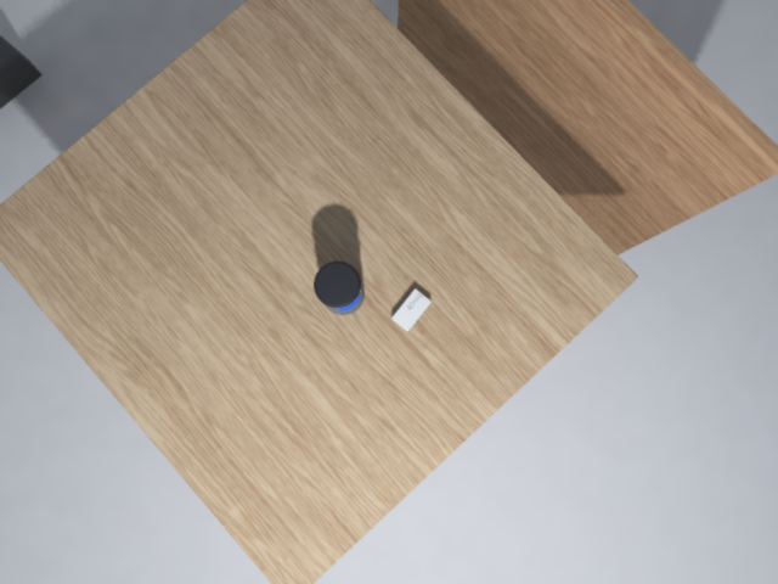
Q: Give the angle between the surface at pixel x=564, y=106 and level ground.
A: about 90°
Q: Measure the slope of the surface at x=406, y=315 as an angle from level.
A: about 0°
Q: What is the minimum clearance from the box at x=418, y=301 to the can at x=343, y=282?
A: about 52 millimeters
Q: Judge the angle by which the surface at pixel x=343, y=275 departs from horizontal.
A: about 0°
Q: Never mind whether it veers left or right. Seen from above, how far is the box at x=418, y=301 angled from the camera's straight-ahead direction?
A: about 40°
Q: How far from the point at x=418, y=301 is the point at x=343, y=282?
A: about 150 millimeters
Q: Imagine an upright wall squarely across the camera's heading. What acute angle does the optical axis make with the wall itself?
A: about 7°
